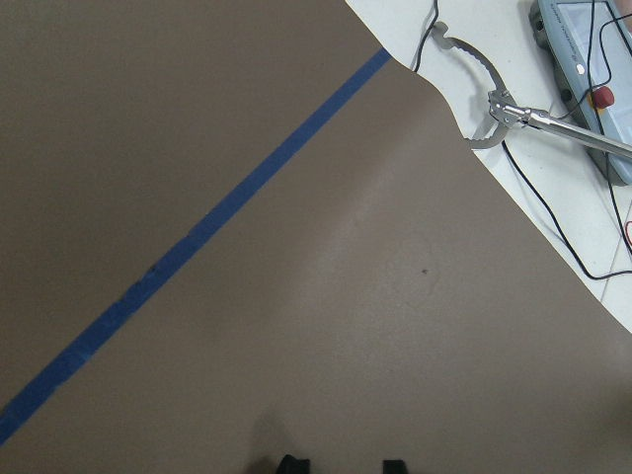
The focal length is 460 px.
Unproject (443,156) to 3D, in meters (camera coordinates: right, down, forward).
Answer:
(0.095, -0.062, 0.343)

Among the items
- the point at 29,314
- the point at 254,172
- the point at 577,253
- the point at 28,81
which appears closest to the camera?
the point at 29,314

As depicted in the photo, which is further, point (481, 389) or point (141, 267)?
point (481, 389)

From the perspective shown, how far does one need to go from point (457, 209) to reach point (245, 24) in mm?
192

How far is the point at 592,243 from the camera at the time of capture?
0.60m

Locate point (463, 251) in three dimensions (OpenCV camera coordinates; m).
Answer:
(0.105, 0.008, 0.328)

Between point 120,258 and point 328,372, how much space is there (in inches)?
4.87

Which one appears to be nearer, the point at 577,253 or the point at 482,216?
the point at 482,216

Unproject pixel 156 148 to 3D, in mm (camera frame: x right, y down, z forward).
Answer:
(-83, -47, 238)

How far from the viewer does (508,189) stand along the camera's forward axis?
54.3 centimetres

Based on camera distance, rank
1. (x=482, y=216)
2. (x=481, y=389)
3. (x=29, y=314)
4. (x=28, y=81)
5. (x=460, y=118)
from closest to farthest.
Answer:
(x=29, y=314) < (x=28, y=81) < (x=481, y=389) < (x=482, y=216) < (x=460, y=118)

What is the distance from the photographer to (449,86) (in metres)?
0.54

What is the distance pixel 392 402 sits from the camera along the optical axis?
0.27 m

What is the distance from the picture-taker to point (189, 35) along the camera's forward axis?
0.26 meters

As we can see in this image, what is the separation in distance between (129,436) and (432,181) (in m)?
0.25

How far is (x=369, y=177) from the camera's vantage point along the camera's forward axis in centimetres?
30.3

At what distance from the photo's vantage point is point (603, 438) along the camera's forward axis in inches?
13.86

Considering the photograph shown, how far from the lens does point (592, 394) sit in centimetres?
35.9

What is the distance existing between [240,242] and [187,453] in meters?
0.10

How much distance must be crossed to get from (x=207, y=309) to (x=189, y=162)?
7.9 centimetres

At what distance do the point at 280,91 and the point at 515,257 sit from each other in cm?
21.7

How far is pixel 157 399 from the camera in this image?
0.21 meters

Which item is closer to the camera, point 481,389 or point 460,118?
point 481,389
